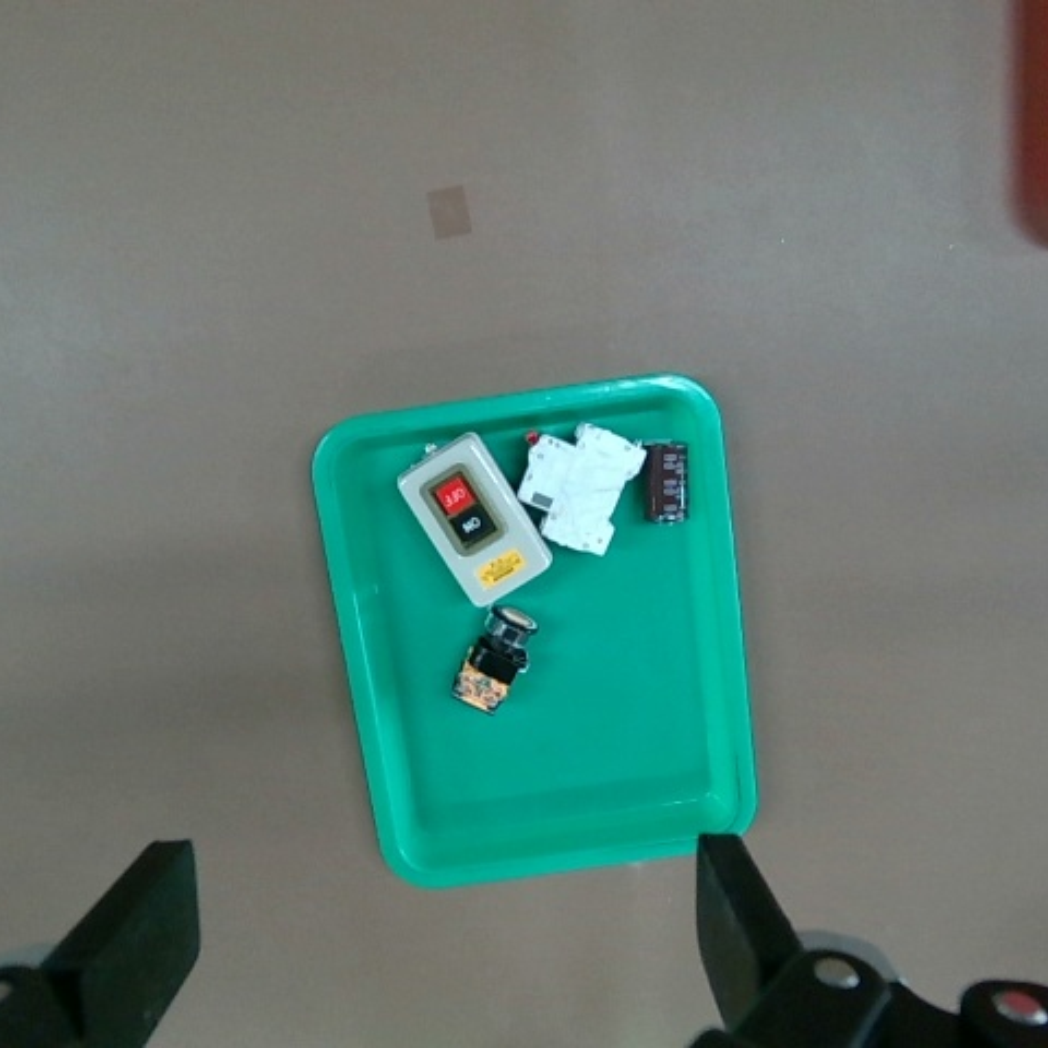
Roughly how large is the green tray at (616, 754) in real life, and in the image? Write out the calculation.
True span ≈ 33.5 cm
Edge pixels: (509, 396), (573, 868)
Span in the image = sqrt((573 - 509)^2 + (868 - 396)^2) = 476 px
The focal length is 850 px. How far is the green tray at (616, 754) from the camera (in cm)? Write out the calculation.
Depth = focal length * true span / span in the image = 850 * 33.5 / 476 = 59.8 cm
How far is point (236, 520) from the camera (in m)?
0.576
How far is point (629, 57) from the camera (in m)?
0.528
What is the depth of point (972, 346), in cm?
56.2
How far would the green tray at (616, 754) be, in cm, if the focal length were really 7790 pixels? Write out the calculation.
Depth = focal length * true span / span in the image = 7790 * 33.5 / 476 = 548.2 cm
